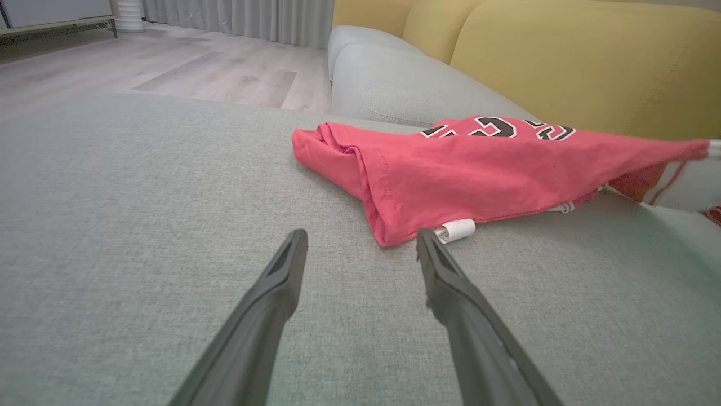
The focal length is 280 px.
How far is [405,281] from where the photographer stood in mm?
173

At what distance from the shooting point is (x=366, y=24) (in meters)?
2.366

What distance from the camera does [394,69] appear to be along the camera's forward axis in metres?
0.861

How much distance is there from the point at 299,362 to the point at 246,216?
105mm

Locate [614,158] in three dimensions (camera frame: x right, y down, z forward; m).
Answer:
(0.220, -0.050, 0.232)

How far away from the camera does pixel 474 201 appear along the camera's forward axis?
0.714 ft

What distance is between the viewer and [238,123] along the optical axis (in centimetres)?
30.8

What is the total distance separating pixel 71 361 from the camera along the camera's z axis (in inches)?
4.45

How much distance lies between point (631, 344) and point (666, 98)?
2.288ft

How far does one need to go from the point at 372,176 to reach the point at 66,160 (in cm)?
24.5

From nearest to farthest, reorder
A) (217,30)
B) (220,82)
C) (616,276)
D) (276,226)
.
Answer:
(276,226), (616,276), (220,82), (217,30)

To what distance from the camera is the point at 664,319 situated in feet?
0.618

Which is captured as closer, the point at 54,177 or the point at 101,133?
the point at 54,177

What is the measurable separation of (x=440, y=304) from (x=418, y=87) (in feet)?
2.403

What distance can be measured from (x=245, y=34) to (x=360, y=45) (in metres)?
2.488

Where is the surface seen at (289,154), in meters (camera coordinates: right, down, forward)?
(-0.068, -0.059, 0.264)

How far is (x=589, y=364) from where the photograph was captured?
6.11 inches

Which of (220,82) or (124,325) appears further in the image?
(220,82)

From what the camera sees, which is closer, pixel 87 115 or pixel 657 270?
pixel 657 270

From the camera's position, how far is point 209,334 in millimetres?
132

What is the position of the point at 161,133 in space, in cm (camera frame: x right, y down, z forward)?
(-19.4, -8.1, 26.4)

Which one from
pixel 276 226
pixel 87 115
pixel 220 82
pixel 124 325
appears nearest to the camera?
pixel 124 325

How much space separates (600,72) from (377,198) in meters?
0.821
